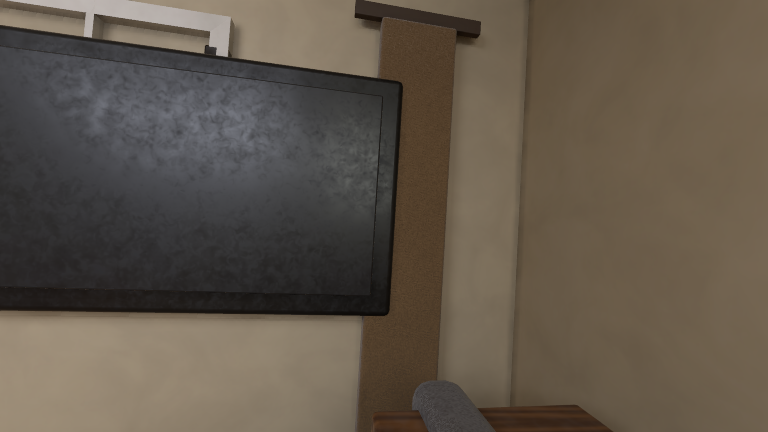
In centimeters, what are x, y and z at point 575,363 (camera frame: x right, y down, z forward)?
(76.2, 58.7, 126.2)

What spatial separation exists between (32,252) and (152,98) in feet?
2.376

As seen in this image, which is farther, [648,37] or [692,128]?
[648,37]

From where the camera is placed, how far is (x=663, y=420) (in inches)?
36.53

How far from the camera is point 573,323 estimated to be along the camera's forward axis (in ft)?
4.219

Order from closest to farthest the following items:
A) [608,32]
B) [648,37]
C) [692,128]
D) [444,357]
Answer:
[692,128] < [648,37] < [608,32] < [444,357]

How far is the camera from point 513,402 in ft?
5.396

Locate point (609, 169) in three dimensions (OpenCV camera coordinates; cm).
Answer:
(83.0, -17.1, 116.7)

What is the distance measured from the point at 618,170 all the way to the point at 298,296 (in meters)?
1.331

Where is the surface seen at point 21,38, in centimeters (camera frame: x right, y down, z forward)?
(-139.5, -68.3, 122.0)

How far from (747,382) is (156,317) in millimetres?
1978

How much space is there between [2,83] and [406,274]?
5.681 feet

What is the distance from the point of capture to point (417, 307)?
1.479 metres

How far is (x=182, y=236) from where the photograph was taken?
1272 millimetres

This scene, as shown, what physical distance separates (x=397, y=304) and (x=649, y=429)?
0.929 meters

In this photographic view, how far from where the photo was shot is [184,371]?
1416 mm

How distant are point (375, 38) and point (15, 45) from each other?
144.3 cm

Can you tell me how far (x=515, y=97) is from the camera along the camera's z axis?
1721 millimetres

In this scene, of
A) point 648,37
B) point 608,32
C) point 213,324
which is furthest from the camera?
point 213,324

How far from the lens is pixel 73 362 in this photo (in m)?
1.345

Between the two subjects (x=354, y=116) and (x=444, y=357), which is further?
(x=444, y=357)

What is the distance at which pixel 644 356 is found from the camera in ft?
3.264

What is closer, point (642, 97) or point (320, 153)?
point (642, 97)
